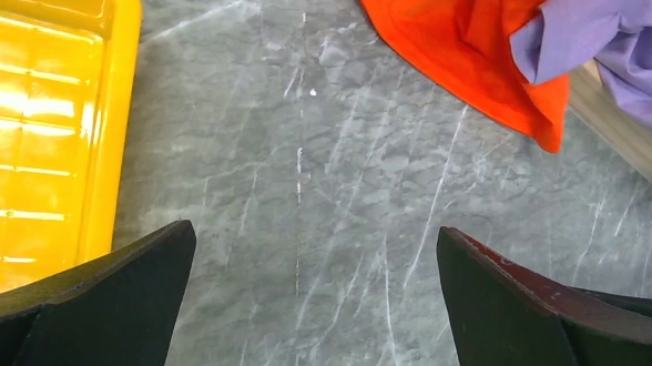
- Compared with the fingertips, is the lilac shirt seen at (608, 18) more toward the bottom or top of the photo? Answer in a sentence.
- The lilac shirt seen at (608, 18) is closer to the top edge than the fingertips.
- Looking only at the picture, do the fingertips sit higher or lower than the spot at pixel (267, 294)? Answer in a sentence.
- In the picture, the fingertips appear higher than the spot at pixel (267, 294).
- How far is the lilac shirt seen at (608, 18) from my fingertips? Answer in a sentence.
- The lilac shirt seen at (608, 18) sits 34.5 centimeters from the gripper's fingertips.
